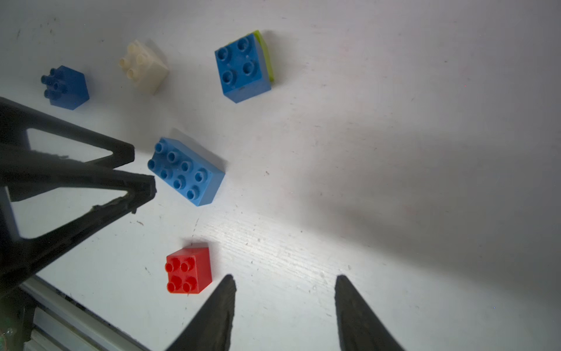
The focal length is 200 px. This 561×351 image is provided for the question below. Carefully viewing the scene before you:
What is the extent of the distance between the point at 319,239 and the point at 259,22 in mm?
184

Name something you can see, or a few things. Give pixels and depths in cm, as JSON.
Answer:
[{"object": "red brick", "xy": [187, 271], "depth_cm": 16.8}]

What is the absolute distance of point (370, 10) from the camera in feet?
0.504

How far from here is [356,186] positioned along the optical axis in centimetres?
15.6

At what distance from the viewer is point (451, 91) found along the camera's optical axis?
0.141 m

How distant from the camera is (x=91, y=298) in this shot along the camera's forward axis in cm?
22.8

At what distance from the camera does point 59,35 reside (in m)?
0.242

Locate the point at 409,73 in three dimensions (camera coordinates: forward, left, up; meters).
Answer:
(0.147, -0.097, 0.071)

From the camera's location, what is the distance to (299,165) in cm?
16.7

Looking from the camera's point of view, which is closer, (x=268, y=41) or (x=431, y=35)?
(x=431, y=35)

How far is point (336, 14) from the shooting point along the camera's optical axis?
160mm

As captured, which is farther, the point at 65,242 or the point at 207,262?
the point at 207,262

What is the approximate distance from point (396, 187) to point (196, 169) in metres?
0.162

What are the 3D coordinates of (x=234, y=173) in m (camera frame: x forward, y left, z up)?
(0.182, 0.042, 0.002)

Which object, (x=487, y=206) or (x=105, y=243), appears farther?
(x=105, y=243)

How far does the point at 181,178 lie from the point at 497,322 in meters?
0.254

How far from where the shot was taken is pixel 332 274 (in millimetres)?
161

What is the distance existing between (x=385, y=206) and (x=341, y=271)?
0.195ft
